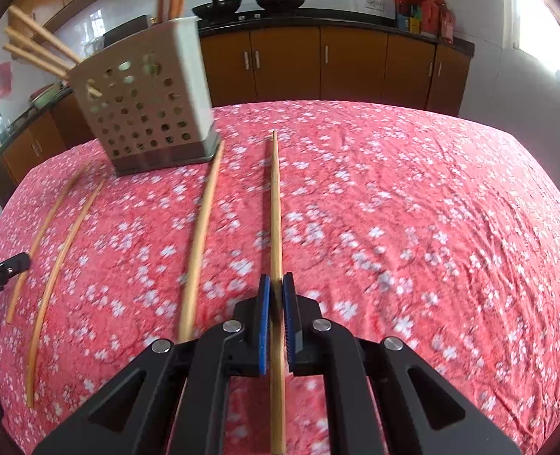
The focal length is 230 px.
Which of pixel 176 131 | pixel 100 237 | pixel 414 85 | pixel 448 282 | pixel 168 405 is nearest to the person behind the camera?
pixel 168 405

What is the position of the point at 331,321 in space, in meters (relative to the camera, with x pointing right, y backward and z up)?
(0.019, -0.080, -0.035)

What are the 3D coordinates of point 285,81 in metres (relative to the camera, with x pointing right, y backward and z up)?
(0.031, -1.116, 0.822)

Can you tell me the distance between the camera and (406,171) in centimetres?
19.6

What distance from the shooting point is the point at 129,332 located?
0.112 metres

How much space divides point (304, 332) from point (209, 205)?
12.6 cm

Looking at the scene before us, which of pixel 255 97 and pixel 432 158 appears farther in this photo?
pixel 255 97

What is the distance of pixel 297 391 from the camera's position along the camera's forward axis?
9.3 centimetres

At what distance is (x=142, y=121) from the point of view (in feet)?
0.563

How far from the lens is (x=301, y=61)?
1.025 meters

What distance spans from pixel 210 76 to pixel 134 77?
1176mm

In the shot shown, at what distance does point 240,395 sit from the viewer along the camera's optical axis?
92mm

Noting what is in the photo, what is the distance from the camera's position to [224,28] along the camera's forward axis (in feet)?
2.719

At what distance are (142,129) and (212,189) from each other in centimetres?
9.9

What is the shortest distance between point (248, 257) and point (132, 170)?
181 mm

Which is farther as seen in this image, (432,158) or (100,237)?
(432,158)

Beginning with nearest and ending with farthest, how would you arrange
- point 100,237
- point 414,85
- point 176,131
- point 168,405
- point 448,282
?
point 168,405, point 448,282, point 100,237, point 176,131, point 414,85

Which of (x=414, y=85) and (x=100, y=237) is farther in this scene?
(x=414, y=85)

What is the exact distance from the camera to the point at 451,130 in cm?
26.5

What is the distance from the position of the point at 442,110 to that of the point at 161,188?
6.153 feet

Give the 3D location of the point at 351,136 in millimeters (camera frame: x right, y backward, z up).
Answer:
(81, -236, 102)

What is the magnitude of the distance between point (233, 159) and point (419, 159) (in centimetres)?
19.6

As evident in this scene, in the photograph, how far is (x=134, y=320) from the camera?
11.7 centimetres
